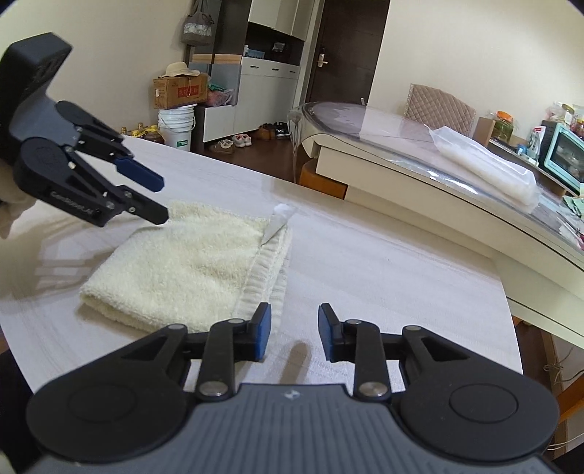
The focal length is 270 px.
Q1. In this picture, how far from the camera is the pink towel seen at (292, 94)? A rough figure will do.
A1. I can't find the pink towel in this picture.

